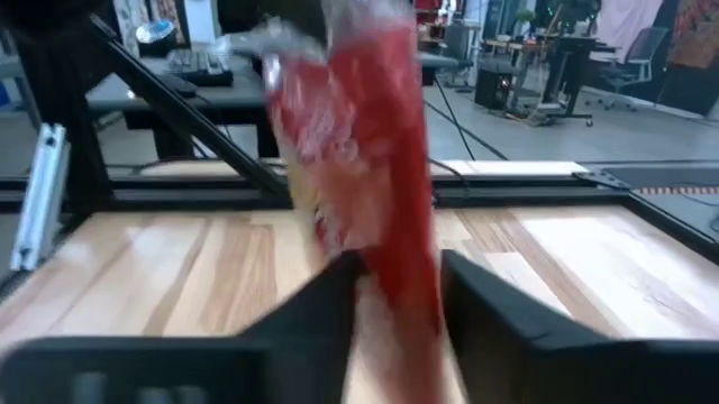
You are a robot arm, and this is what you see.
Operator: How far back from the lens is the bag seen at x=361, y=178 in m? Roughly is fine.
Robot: roughly 0.1 meters
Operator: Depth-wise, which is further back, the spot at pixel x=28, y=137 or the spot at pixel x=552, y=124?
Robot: the spot at pixel x=552, y=124
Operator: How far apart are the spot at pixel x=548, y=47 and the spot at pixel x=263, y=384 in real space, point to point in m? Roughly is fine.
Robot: roughly 5.0 meters
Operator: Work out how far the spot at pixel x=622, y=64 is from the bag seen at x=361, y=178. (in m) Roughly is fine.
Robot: roughly 6.0 meters
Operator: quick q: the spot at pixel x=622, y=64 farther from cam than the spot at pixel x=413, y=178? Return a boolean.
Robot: true
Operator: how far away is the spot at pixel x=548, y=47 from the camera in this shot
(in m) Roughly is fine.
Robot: roughly 4.1 meters
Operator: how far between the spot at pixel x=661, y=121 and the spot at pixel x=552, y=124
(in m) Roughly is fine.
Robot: roughly 1.5 meters
